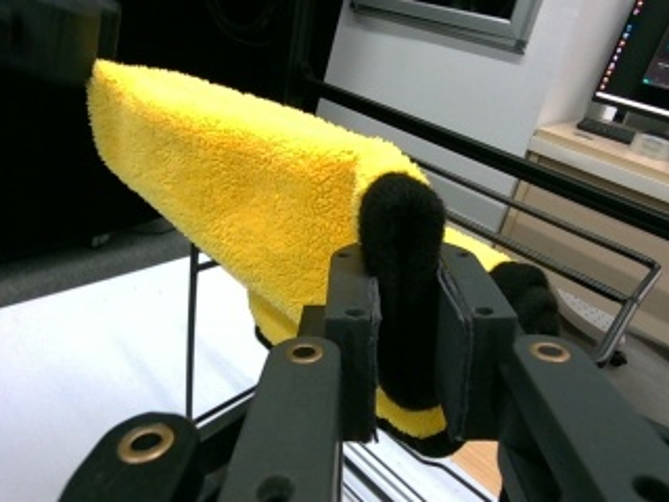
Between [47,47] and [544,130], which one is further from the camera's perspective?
[544,130]

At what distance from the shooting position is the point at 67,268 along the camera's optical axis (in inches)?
62.86

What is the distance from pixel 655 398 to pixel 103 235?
1.970m

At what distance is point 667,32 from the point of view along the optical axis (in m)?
1.286

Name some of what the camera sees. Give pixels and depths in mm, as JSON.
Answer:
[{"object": "towel", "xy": [251, 197], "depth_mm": 129}]

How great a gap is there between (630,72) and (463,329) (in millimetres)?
1692

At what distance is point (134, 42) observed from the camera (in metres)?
1.288

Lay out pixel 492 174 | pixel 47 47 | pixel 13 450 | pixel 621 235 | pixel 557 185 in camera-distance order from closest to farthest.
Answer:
pixel 47 47
pixel 13 450
pixel 557 185
pixel 621 235
pixel 492 174

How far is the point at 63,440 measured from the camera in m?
0.360

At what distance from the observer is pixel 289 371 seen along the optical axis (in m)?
0.064

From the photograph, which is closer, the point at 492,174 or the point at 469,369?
the point at 469,369

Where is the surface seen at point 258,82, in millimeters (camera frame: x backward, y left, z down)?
(-1596, 264, -587)

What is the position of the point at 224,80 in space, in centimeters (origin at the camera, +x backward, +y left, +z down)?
(-151.2, 35.9, -56.1)

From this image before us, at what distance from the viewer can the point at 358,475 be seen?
0.372m

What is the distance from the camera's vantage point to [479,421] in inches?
3.01

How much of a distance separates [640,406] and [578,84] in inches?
40.12

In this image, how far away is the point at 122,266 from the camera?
1661mm

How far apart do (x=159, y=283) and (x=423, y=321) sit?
0.514 m
